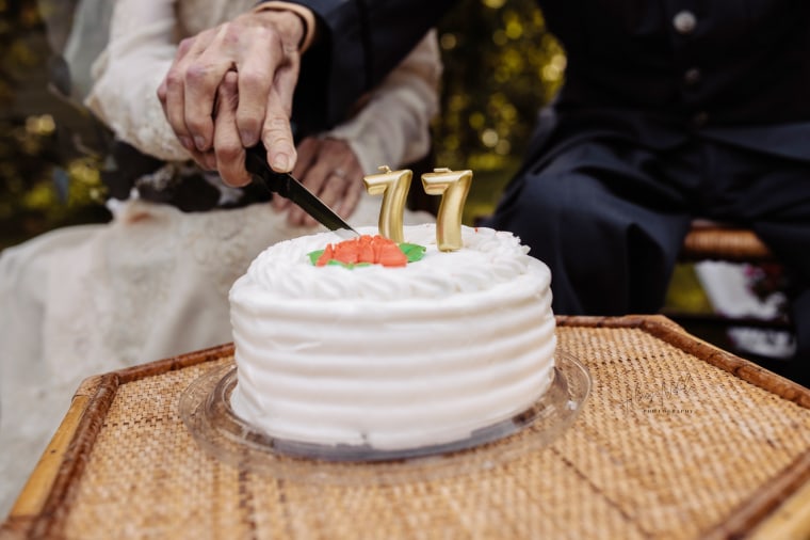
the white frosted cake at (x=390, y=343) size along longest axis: 201 mm
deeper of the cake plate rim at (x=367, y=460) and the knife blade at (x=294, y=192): the knife blade
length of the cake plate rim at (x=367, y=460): 238 mm
